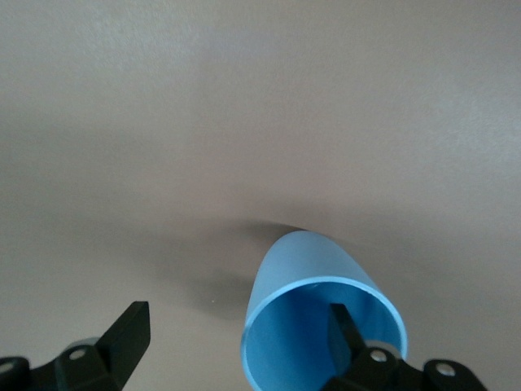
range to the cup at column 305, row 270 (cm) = 15.4
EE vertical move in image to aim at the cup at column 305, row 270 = up
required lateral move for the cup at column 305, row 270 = right
